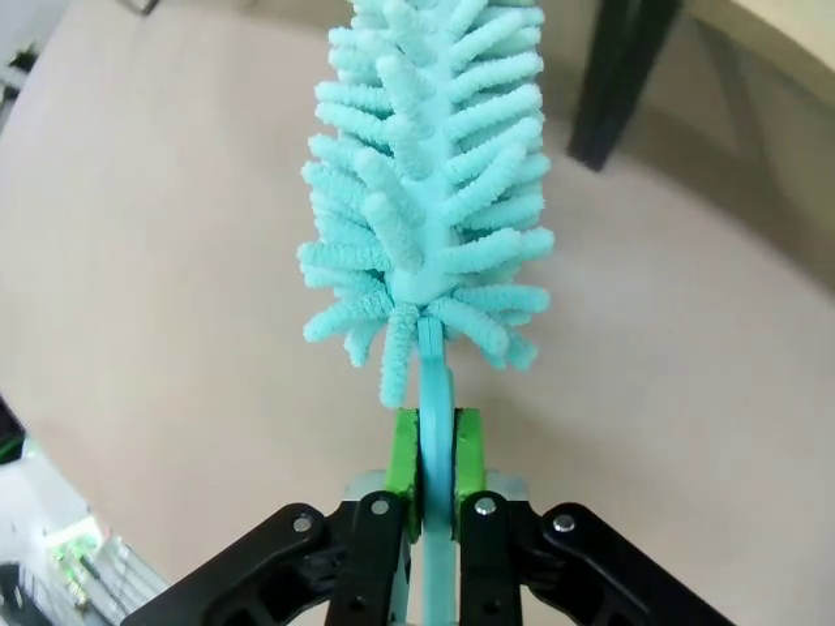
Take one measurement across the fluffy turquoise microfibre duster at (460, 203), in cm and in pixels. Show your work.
Physical size ≈ 6.3 cm
Edge pixels: (312, 203), (543, 203)
Size in the image = 543 − 312 = 231 px
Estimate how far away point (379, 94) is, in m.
0.117
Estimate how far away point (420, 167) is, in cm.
11.0
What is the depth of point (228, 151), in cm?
29.1
